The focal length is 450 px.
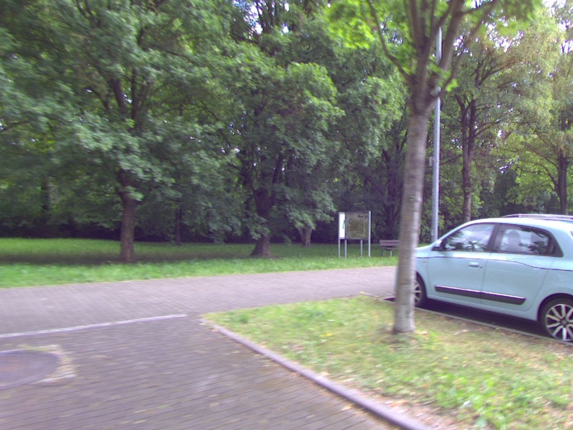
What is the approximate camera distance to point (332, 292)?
7.91 meters

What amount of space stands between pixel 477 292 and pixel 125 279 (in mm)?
6394

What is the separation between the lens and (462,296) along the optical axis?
6644 mm

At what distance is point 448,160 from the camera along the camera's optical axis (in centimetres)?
2644

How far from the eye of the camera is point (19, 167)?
37.8 ft

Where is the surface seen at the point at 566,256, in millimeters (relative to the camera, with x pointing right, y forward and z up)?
(3606, 5493, -514)

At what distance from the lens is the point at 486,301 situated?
628 centimetres

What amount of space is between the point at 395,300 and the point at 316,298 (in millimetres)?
1637

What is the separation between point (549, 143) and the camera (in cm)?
2307

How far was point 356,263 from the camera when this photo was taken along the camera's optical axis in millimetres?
13139

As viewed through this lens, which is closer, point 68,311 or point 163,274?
point 68,311

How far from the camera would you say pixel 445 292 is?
688 centimetres

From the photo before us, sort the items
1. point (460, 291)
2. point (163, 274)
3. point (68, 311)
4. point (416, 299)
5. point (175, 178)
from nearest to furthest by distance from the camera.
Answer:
point (68, 311) < point (460, 291) < point (416, 299) < point (163, 274) < point (175, 178)

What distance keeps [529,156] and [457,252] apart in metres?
25.9

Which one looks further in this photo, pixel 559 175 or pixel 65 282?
pixel 559 175

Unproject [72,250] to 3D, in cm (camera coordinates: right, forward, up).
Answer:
(-853, 1864, -137)

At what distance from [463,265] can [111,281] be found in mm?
6227

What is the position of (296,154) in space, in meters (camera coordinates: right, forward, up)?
(0.32, 12.65, 1.62)

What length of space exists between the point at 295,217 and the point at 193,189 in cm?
414

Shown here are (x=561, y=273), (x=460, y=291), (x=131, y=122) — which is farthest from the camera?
(x=131, y=122)

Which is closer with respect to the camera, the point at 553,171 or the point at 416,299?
the point at 416,299

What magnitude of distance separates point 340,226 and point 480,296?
13.3 m

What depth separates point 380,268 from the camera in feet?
39.0
